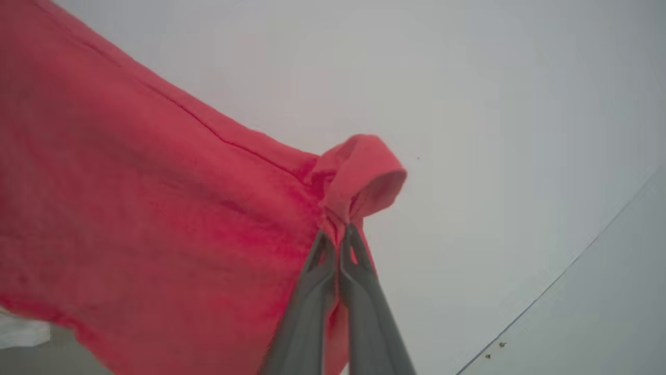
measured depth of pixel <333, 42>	33 centimetres
